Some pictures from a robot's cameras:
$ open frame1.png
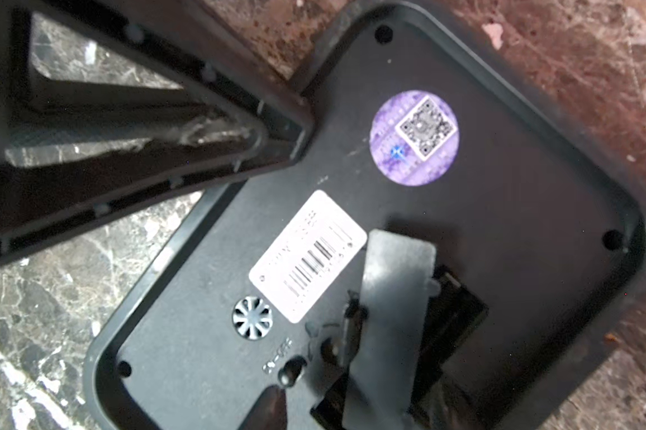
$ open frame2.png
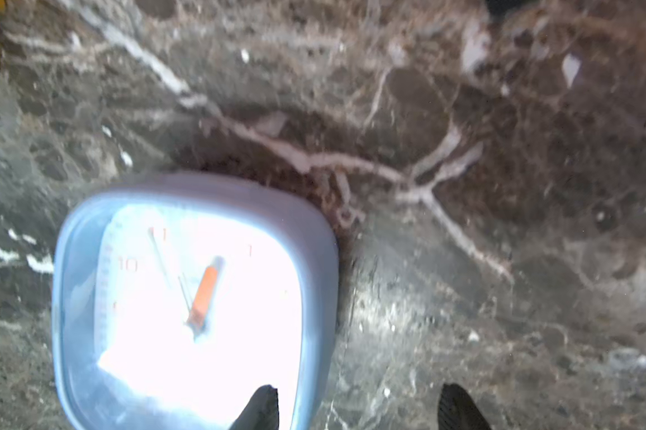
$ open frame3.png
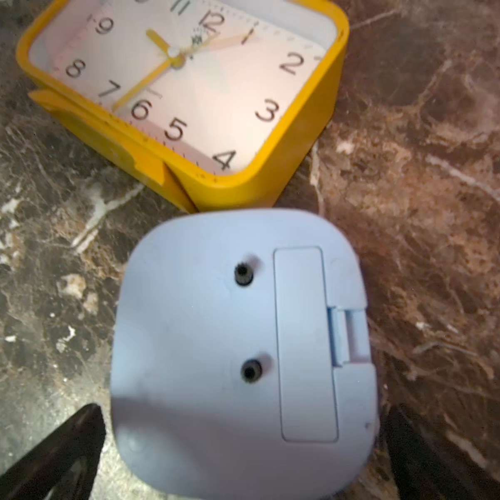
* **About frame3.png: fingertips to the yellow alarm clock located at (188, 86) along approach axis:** 4 inches.
